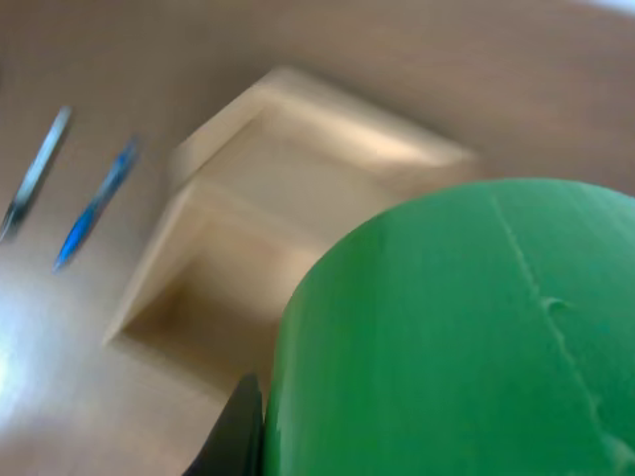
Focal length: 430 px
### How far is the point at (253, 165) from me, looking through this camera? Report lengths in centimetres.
It's 34.0 centimetres away.

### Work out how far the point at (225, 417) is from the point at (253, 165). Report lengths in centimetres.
Approximately 28.5 centimetres.

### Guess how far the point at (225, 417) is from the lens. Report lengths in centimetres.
Maybe 7.2 centimetres.

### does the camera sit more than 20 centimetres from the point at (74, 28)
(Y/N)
Y

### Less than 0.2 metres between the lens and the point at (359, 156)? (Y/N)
N

